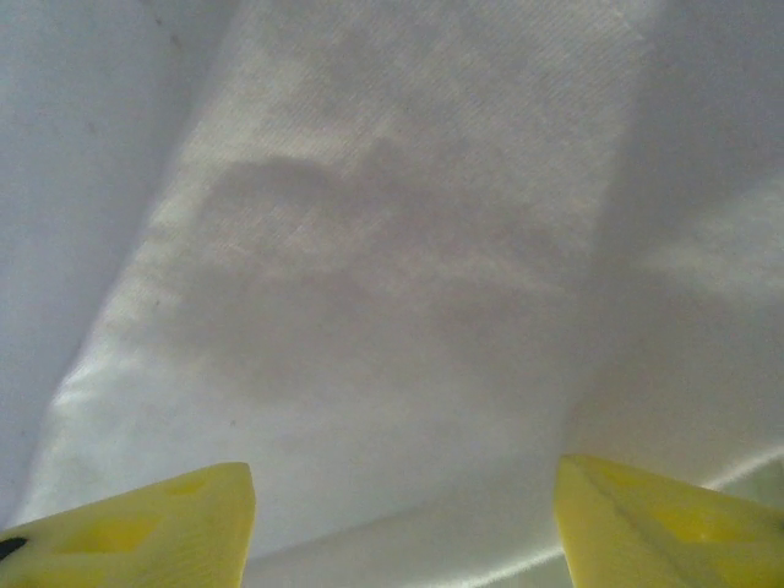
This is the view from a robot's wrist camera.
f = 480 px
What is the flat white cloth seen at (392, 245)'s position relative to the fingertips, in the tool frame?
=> Left by 0.1 in, up by 1.7 in, forward by 0.7 in
